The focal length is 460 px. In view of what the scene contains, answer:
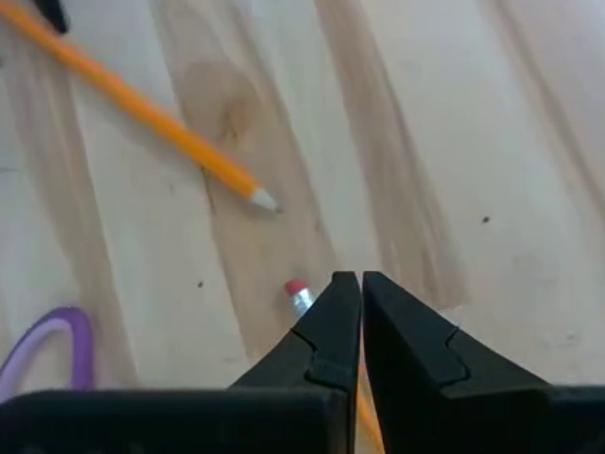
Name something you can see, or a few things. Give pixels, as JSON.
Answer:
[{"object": "shaft", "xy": [366, 417]}]

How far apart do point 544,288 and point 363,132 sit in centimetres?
9.0

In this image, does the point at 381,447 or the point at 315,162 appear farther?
the point at 315,162

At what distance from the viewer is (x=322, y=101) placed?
0.624 feet

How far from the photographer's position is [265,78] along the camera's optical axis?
0.196 m

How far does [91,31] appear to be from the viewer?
21.2 cm

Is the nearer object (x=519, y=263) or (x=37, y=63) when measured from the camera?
(x=519, y=263)

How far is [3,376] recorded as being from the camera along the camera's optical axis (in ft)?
0.587

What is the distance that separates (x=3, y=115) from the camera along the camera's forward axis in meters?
0.210

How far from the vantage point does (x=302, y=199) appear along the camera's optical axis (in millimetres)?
184

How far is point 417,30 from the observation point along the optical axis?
190 mm

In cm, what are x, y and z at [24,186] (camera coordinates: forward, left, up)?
(20.2, 11.9, 1.7)

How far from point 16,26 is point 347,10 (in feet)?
0.507

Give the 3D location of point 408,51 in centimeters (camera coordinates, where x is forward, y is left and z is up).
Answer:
(18.9, -4.4, 7.3)

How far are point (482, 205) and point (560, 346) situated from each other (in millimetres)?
58

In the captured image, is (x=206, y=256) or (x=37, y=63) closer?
(x=206, y=256)

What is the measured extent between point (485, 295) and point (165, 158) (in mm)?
139

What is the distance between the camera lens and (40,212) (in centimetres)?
19.9
